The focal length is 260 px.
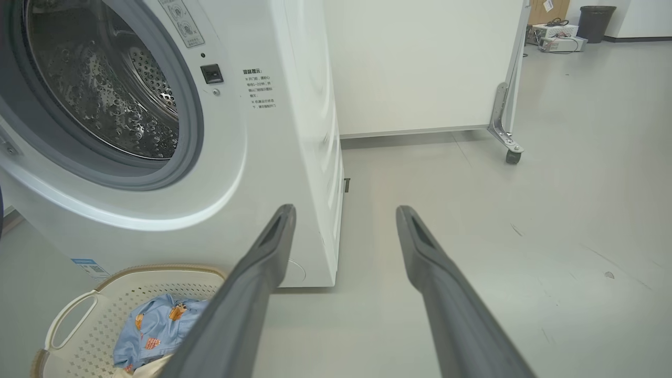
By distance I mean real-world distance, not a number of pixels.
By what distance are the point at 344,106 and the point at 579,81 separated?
1471mm

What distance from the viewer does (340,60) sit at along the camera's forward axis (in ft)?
2.629

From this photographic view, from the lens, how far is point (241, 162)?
35.9 centimetres

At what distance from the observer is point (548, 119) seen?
106.0cm

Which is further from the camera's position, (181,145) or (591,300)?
(591,300)

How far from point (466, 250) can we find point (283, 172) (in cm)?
47.4

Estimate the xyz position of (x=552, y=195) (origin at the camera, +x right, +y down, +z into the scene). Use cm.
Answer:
(60.5, 2.3, 70.4)

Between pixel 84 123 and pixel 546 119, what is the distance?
1.475 m

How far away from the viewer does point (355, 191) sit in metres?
0.815

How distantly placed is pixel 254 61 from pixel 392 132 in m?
0.735

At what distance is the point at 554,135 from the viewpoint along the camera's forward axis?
37.68 inches

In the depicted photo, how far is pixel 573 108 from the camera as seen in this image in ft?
3.676

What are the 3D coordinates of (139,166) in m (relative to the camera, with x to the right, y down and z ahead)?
(-0.327, -0.035, 0.432)

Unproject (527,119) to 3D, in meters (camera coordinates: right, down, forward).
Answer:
(0.816, -0.284, 1.075)

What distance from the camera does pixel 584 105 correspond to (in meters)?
1.140

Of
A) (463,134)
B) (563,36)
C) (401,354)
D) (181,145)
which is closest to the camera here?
(181,145)

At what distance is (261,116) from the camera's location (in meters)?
0.309

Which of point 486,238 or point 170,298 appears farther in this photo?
point 486,238

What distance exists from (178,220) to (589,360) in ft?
2.349

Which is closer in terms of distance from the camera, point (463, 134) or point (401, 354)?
point (401, 354)

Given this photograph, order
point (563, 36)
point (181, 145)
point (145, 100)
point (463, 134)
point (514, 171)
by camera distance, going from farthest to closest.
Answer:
point (563, 36) → point (463, 134) → point (514, 171) → point (145, 100) → point (181, 145)

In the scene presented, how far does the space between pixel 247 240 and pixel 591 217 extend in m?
0.814

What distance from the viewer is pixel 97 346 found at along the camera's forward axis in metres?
0.434
